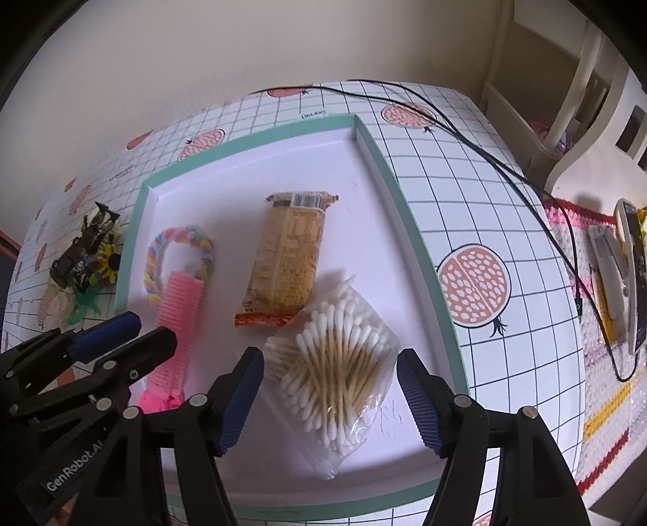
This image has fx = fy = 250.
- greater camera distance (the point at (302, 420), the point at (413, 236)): point at (413, 236)
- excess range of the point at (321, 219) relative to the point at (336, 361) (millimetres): 35
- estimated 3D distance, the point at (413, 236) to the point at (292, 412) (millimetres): 126
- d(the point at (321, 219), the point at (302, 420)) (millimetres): 120
